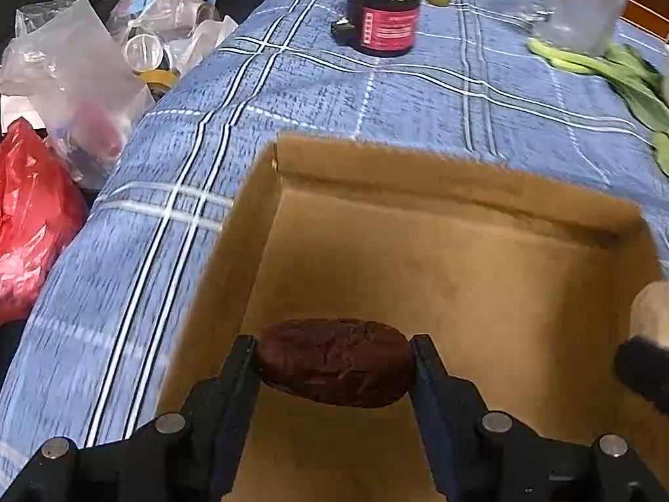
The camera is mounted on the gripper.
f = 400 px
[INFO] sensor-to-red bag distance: 40.1cm
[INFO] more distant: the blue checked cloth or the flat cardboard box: the blue checked cloth
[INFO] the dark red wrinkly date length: 4.3cm
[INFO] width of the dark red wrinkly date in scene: 2.5cm
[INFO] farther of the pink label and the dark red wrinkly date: the pink label
